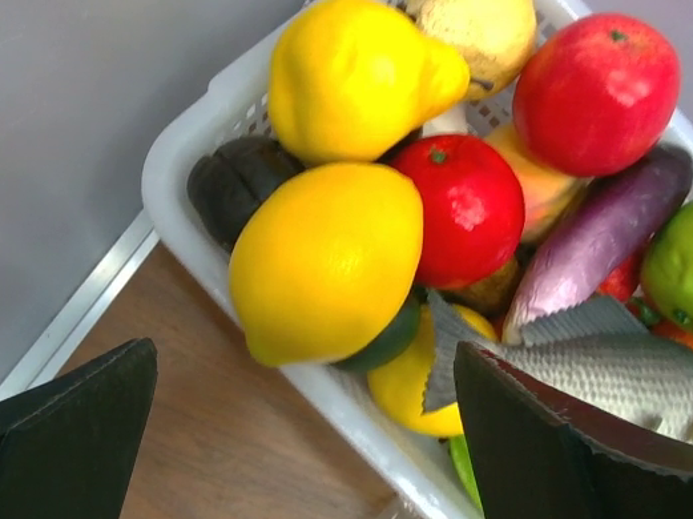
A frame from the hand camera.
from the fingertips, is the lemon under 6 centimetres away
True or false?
True

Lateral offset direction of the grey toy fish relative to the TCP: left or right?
Right

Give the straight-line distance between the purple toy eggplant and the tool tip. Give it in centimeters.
About 20.1 centimetres

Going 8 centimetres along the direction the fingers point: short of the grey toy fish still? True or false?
False

